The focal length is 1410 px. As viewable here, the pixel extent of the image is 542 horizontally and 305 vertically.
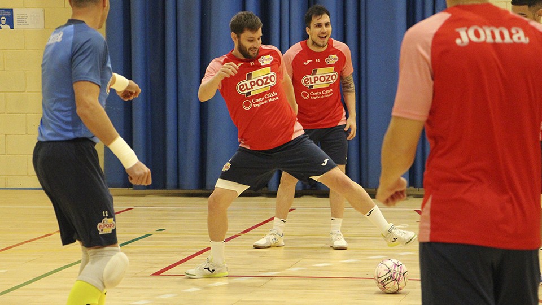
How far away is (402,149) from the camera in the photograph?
361 cm

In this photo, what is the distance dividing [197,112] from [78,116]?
1181cm

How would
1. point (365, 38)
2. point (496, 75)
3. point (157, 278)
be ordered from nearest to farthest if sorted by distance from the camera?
point (496, 75) → point (157, 278) → point (365, 38)

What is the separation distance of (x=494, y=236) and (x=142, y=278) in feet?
19.6

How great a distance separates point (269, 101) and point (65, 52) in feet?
14.4

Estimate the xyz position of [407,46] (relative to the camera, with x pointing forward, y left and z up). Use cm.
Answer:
(348, -34, 26)

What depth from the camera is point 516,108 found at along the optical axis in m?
3.49

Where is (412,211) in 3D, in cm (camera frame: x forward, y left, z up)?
(1494, -150, -63)

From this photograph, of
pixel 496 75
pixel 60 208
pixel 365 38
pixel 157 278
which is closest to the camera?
pixel 496 75

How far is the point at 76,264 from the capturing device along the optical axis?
33.6 ft

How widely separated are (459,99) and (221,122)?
13.7 metres

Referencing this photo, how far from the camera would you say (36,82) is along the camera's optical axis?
18719mm

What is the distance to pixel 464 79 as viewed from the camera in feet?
11.3

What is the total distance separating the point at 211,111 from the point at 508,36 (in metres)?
13.8

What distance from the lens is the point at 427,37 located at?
11.4 ft

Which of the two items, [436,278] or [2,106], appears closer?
[436,278]

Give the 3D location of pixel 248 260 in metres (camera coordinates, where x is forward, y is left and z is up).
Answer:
(10.34, 0.16, -0.79)

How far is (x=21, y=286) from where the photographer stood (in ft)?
29.3

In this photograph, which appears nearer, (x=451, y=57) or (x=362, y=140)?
(x=451, y=57)

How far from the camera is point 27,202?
16859 millimetres

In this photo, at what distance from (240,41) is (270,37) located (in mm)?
7405

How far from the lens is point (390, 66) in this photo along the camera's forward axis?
55.3ft

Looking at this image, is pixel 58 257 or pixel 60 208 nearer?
pixel 60 208
